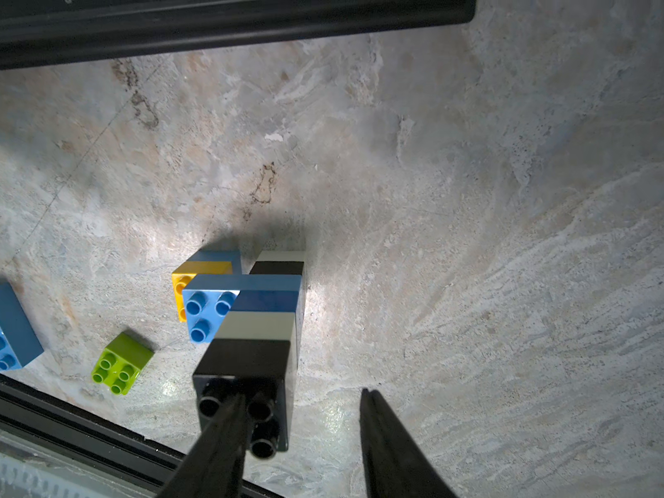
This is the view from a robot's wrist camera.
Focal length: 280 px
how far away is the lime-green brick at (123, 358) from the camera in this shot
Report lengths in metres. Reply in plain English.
The range from the camera to the lime-green brick at (123, 358) is 0.220 metres.
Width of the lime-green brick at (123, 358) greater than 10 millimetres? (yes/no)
yes
